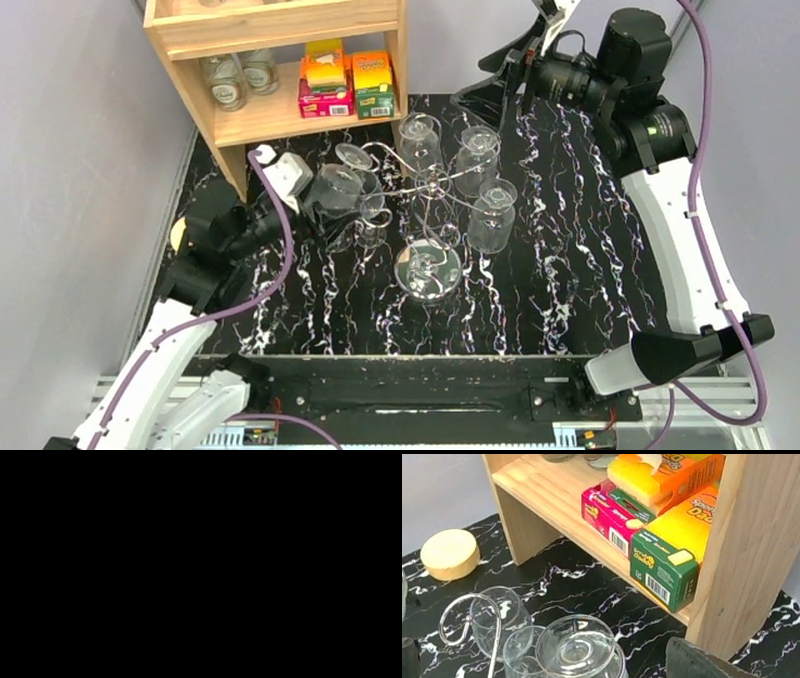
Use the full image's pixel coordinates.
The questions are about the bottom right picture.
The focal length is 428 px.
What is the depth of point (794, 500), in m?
0.392
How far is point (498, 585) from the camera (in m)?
0.793
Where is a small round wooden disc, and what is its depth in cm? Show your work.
Pixel: (450, 553)
Edge pixels: (422, 564), (477, 546)
Span in pixels = √((477 − 422)² + (564 − 546)²) = 58 px
True span ≈ 10.8 cm
Depth = focal length × true span / span in pixels = 428 × 10.8 / 58 = 79.7 cm
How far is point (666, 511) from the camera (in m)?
0.480
